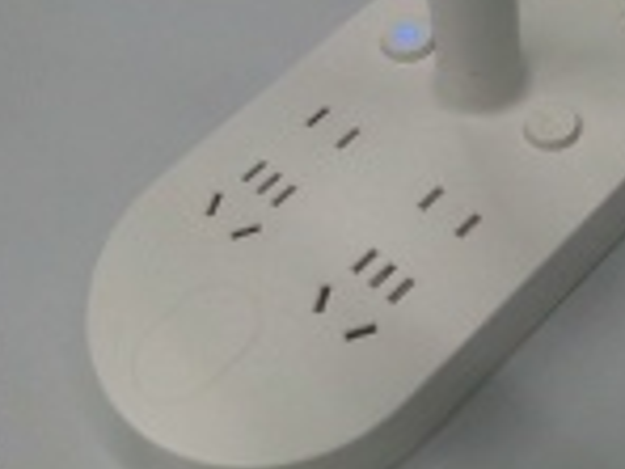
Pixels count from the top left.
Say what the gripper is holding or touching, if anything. No gripper is visible in the photo, and nothing is seen being held or touched.
Is it the case that point (183, 403) is closer to the camera than the small button located at (399, 35)? (yes/no) Yes
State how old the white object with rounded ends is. The photo doesn't show its age, so I can't tell.
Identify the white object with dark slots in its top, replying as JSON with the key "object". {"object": "power strip"}
In this picture, how far from the camera is point (529, 411)? Give it in millimeters. No need to be exact. 232
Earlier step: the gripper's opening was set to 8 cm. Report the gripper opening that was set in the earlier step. The gripper opening was set to 8 cm.
